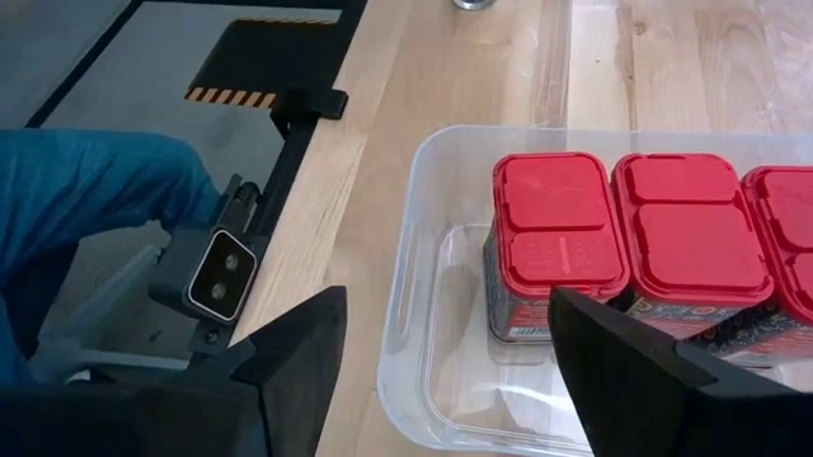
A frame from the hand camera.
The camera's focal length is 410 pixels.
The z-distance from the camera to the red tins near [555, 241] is 15.7 cm.
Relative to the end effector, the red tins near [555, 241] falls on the right.
